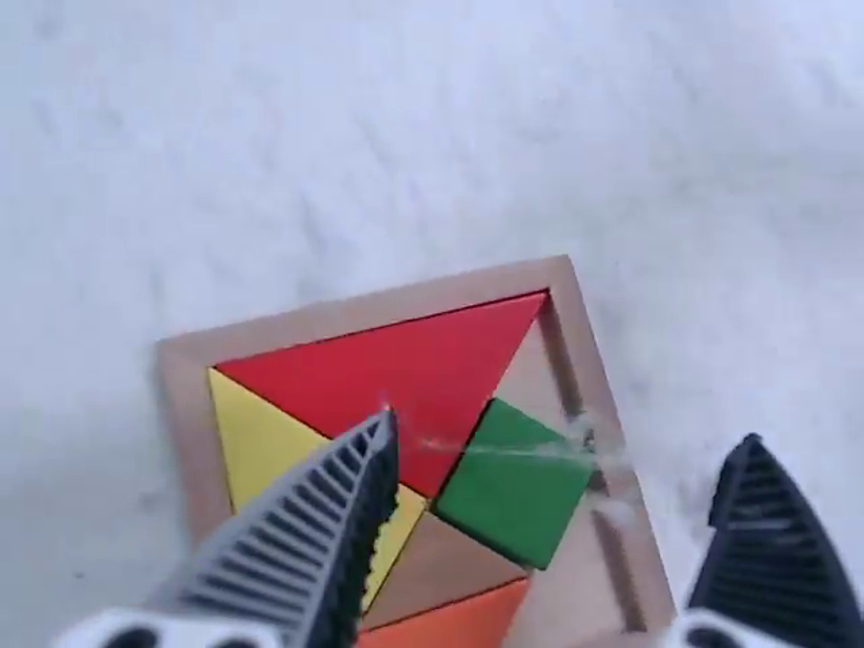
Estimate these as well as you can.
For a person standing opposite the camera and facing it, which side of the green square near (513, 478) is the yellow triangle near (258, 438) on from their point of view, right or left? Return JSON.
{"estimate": "right"}
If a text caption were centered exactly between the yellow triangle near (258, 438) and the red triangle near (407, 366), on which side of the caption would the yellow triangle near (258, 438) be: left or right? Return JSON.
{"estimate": "left"}
